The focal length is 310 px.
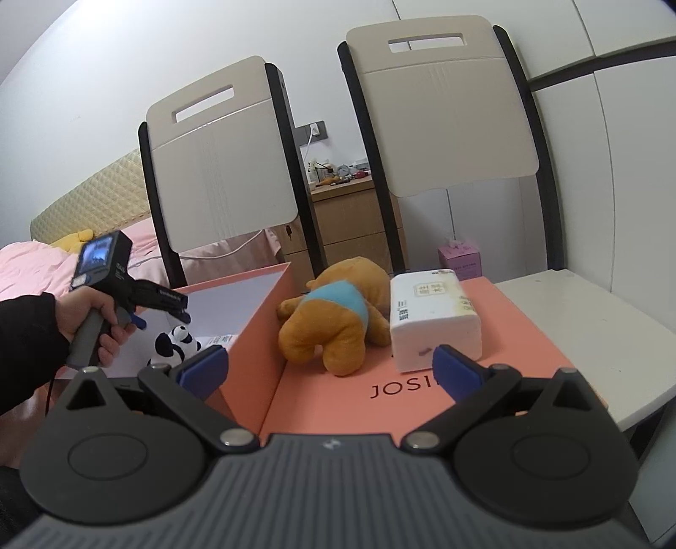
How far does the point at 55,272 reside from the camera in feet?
2.43

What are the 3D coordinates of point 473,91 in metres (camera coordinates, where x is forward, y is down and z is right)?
(0.457, -0.332, 0.265)

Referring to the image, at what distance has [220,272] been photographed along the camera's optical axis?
0.87m

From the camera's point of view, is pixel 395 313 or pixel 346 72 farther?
pixel 346 72

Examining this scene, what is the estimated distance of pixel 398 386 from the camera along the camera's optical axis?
0.954 feet

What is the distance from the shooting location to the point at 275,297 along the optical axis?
41.9 centimetres

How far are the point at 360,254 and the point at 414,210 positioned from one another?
0.55 m

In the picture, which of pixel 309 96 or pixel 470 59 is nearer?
pixel 470 59

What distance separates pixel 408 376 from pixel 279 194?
1.291 ft

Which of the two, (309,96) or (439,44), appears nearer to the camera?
(439,44)

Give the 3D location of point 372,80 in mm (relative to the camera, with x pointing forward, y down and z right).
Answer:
(479, -342, 79)

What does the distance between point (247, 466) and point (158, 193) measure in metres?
0.69

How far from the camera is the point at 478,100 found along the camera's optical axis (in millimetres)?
460

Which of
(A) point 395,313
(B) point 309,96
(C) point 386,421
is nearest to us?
(C) point 386,421

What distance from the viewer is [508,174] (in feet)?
1.58

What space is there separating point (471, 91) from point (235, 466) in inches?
24.22

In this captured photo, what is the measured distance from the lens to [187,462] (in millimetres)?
46

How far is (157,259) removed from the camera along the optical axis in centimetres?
68.4

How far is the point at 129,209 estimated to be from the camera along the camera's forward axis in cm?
137.9

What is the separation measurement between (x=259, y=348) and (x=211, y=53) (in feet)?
5.18

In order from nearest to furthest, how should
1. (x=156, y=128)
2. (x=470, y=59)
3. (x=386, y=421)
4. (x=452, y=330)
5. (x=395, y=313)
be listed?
(x=386, y=421)
(x=452, y=330)
(x=395, y=313)
(x=470, y=59)
(x=156, y=128)

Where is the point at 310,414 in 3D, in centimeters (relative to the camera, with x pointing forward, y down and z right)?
(28.6, 13.6, -1.6)

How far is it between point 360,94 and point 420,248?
1.09 meters
